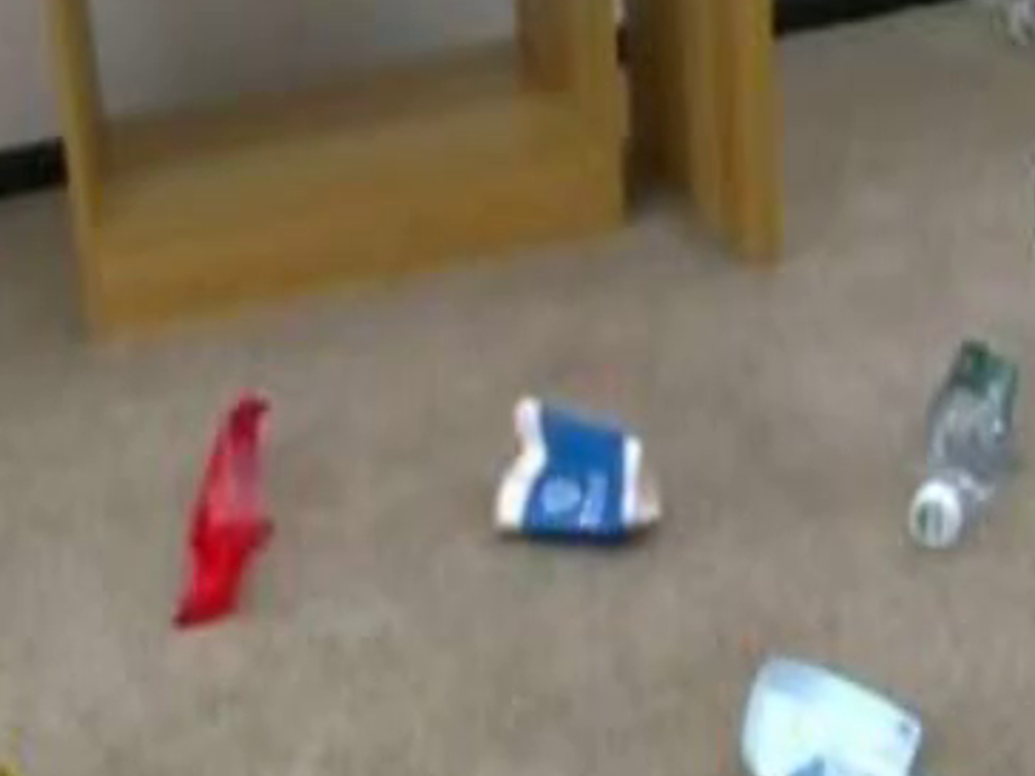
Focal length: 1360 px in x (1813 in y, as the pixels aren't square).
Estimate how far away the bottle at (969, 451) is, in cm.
95.8
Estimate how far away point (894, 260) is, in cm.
131.6
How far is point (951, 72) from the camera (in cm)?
174.0
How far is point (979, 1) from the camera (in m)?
1.96
